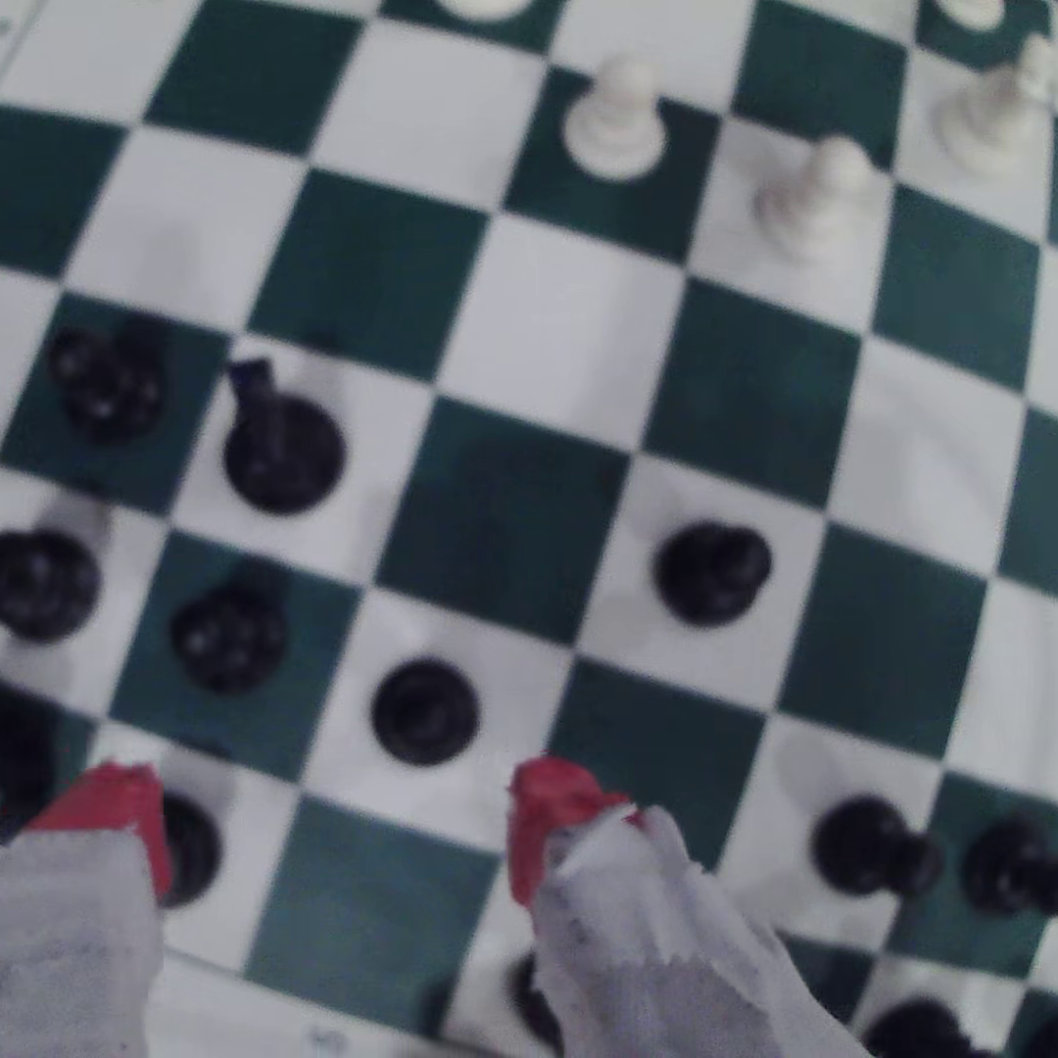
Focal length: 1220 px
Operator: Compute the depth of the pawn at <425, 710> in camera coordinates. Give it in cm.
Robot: approx. 18.0 centimetres
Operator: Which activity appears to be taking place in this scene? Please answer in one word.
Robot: Chess
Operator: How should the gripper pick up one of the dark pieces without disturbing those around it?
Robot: It should grasp the piece gently and lift it straight up before moving it sideways.
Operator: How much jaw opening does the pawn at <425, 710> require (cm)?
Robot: approx. 1.7 centimetres
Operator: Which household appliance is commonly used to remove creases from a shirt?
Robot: An iron
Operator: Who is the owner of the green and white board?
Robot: The photo does not show who owns the board, so I cannot tell.
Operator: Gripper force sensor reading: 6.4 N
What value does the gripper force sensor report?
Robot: 6.4 N
